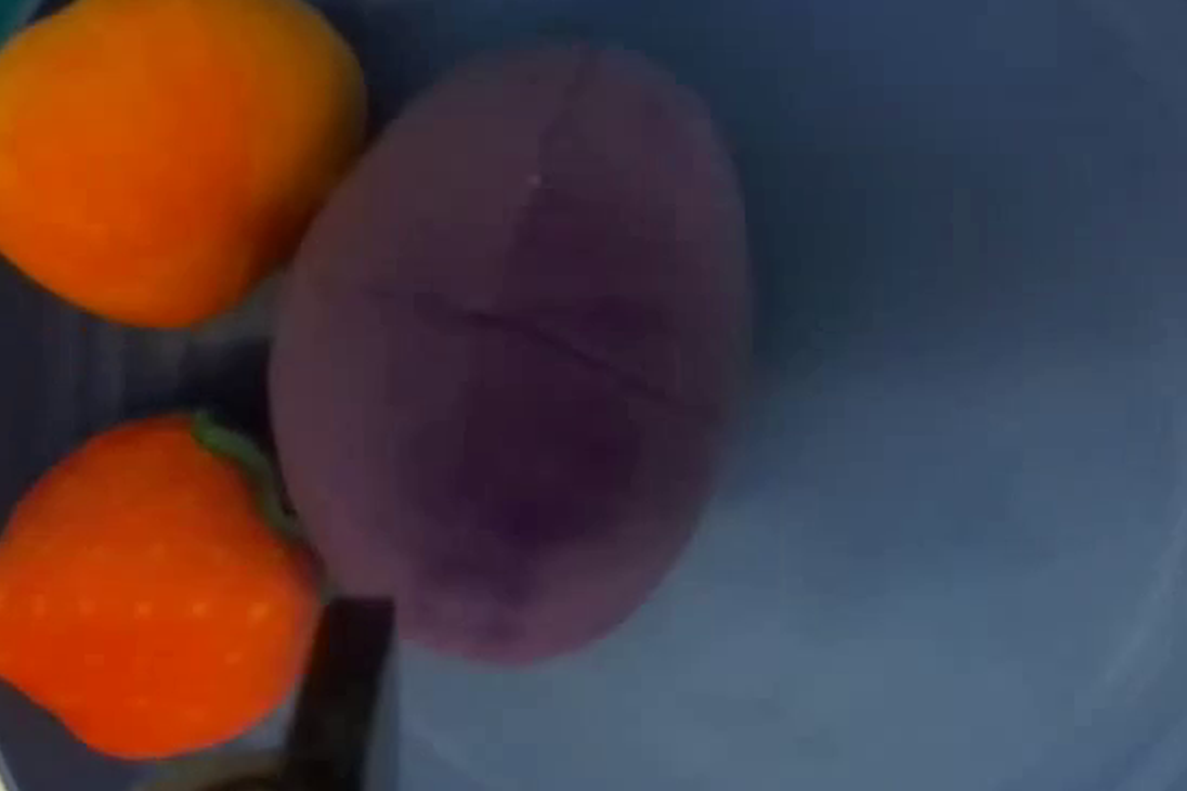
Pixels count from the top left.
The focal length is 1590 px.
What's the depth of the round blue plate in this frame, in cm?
About 25.6 cm

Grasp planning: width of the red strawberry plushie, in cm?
About 5.0 cm

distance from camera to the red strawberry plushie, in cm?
About 23.3 cm

